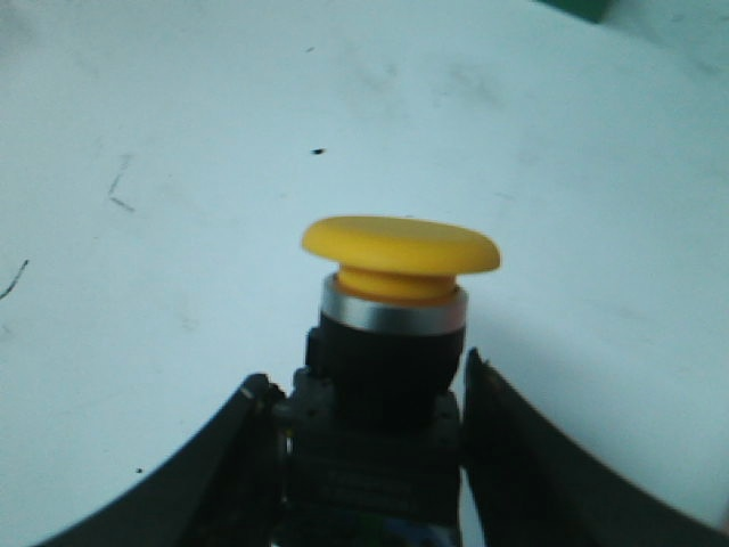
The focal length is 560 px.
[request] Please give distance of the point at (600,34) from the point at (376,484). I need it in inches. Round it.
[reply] about 10 in
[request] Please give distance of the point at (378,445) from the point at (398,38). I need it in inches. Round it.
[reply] about 10 in
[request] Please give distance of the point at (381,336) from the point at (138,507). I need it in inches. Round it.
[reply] about 2 in
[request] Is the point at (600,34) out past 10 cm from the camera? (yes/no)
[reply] yes
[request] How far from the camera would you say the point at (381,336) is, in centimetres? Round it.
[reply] about 10 cm
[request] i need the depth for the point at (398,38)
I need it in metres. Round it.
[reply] about 0.30 m
